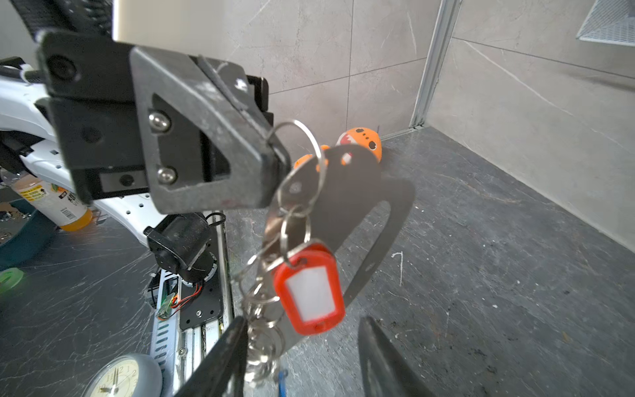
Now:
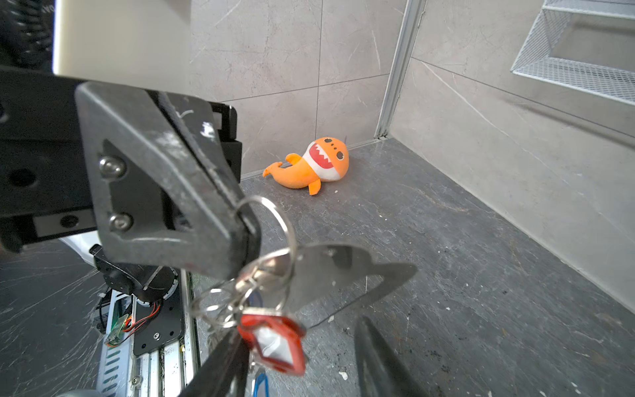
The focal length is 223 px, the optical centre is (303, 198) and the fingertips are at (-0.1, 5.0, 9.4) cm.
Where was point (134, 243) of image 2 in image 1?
[178, 192]
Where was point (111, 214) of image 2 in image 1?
[159, 167]
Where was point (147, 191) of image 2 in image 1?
[189, 146]
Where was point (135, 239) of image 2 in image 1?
[179, 188]
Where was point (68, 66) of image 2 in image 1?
[125, 35]
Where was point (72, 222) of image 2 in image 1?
[129, 181]
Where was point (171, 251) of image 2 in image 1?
[209, 193]
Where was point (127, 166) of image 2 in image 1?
[172, 121]
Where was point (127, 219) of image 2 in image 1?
[172, 172]
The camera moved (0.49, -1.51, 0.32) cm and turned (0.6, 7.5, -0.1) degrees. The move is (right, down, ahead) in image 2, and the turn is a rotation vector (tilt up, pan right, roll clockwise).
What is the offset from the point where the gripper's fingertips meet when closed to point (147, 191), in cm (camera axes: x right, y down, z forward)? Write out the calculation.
Match in image 1: (189, 146)
Lens distortion: small, but non-square pixels can throw off triangulation
Depth ≈ 9.0 cm
Right of the camera = (x − centre x) × depth / focal length = (147 − 303) × 9.0 / 223 = -6.3 cm
Down from the camera = (y − centre y) × depth / focal length = (191 − 198) × 9.0 / 223 = -0.3 cm
Offset = (right, down, depth) − fingertips = (-6.3, -0.3, 9.0) − (-0.1, 5.0, 9.4) = (-6.2, -5.3, -0.4) cm
If I closed now, would that point be between the fingertips? no
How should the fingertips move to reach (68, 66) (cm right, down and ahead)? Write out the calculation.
Match in image 1: (125, 35)
Lens distortion: small, but non-square pixels can throw off triangulation
Depth ≈ 8.9 cm
Right of the camera ≈ -9.4 cm
Down from the camera ≈ -5.0 cm
Offset = (right, down, depth) − fingertips = (-9.4, -5.0, 8.9) − (-0.1, 5.0, 9.4) = (-9.3, -10.0, -0.5) cm
If I closed now, would that point be between the fingertips? no
